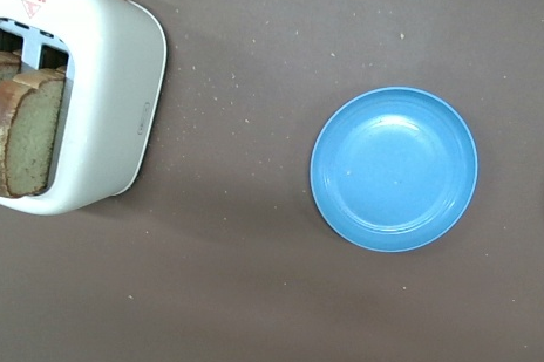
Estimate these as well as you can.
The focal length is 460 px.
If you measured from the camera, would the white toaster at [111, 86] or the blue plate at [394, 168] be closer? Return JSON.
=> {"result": "white toaster"}
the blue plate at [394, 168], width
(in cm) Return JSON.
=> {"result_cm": 20.0}
